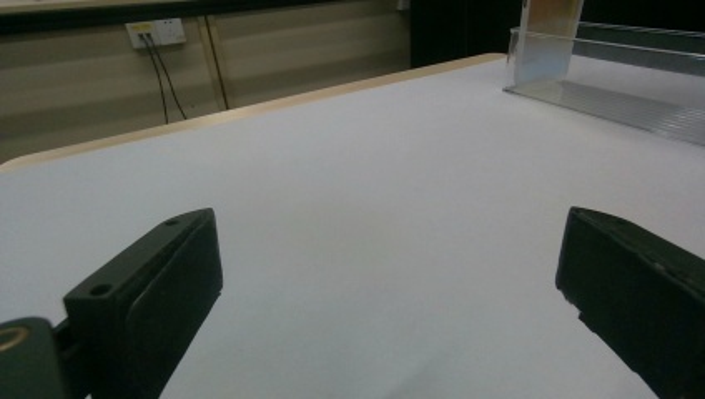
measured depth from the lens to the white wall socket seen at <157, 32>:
47.8 inches
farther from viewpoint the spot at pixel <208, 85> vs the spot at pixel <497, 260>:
The spot at pixel <208, 85>
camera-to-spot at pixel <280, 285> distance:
8.1 inches
